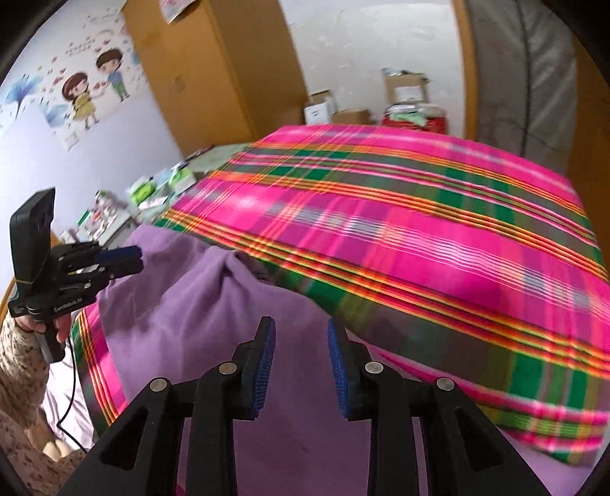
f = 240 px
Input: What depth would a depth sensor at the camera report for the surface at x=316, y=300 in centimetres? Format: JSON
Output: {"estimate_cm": 20.7}
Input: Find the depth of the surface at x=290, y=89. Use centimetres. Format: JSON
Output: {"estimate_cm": 110.0}
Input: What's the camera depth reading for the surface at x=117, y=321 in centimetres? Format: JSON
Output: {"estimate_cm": 21.9}
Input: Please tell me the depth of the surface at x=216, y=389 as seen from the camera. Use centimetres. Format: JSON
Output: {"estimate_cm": 6.3}
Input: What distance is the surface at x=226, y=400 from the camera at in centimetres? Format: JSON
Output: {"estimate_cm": 6.2}
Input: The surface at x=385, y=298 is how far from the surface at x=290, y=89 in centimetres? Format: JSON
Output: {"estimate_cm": 138.3}
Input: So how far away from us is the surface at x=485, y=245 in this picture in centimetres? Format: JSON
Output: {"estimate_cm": 19.3}
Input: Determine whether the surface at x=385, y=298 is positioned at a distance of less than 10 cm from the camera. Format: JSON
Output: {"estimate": false}
